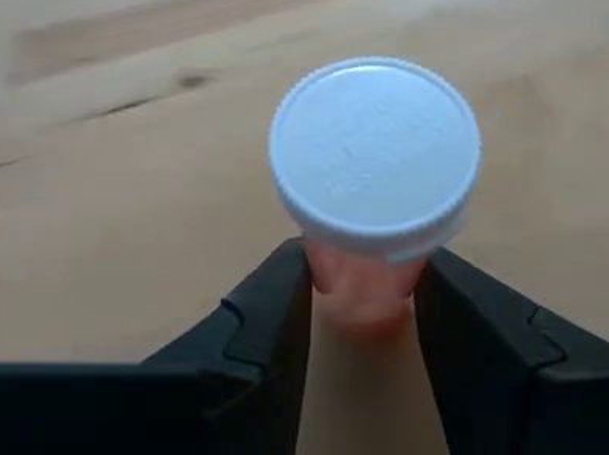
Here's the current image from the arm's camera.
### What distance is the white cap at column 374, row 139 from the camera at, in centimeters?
Close to 6.8 cm.

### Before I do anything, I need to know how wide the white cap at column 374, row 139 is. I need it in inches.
Around 1.1 in across.

